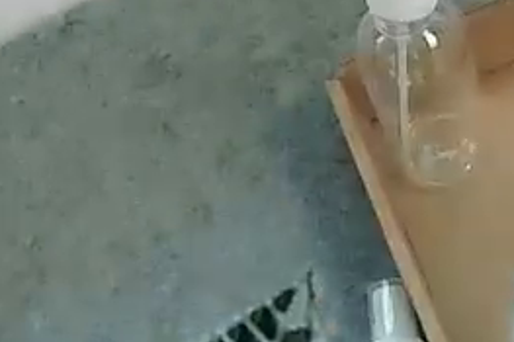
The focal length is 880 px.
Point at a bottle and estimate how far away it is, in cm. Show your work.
Location: (419, 71)
Opposite edges: (358, 42), (461, 18)
Span in the image = sqrt((461 - 358)**2 + (42 - 18)**2) = 106 px
Physical span ~ 3.6 cm
Distance from the camera = focal length * physical span / span in the image = 880 * 3.6 / 106 = 29.9 cm
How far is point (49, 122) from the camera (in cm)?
43.2
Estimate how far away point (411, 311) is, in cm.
33.4
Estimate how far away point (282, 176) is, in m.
0.39
